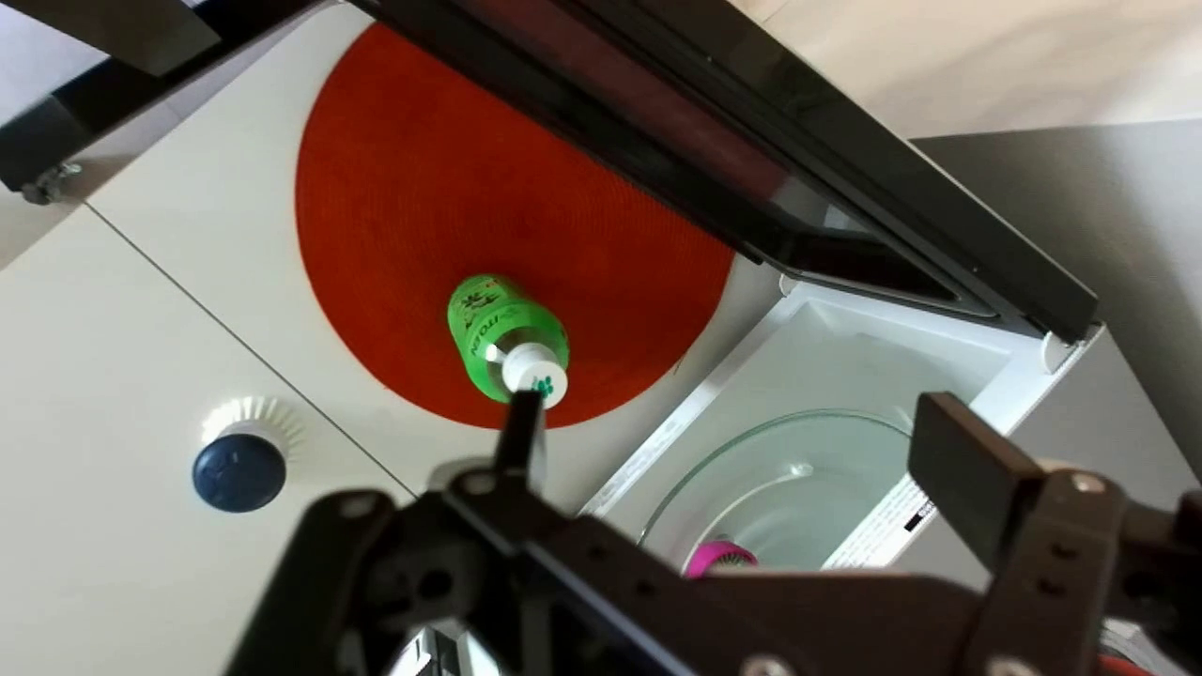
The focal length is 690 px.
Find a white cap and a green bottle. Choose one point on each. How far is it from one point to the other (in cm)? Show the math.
White cap: at (531, 372), depth: about 38.5 cm
Green bottle: at (511, 339), depth: about 40.7 cm
Gap in the image plane: about 2.3 cm
Depth gap = 40.7 - 38.5 = 2.2 cm
Distance = sqrt(gap in the image plane^2 + depth gap^2) = sqrt(2.3^2 + 2.2^2) = 3.2 cm
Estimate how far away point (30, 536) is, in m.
0.51
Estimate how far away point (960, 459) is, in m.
0.14
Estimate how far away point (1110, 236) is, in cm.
43.2
